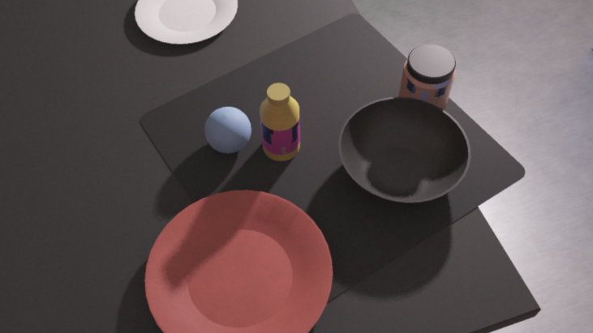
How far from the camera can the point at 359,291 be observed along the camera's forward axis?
770mm

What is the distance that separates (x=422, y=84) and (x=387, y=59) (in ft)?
0.491

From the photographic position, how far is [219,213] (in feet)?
2.682

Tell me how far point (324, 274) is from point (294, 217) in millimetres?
90

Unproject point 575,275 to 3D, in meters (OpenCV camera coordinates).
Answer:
(0.674, 0.263, 1.502)

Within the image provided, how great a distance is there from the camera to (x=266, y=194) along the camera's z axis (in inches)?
32.35

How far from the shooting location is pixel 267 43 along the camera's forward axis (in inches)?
40.09

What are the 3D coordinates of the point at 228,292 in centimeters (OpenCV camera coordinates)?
(-8.6, 15.8, 76.5)

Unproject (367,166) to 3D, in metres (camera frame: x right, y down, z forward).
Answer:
(0.100, 0.000, 0.868)

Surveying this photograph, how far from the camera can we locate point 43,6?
42.54 inches

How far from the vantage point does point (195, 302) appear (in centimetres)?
75.7

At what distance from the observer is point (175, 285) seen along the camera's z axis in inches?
30.11

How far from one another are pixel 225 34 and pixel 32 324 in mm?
550

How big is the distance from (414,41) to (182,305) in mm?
1428

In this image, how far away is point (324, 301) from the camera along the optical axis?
73.6cm

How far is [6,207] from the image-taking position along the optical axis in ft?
2.768

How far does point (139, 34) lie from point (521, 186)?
109.7 centimetres
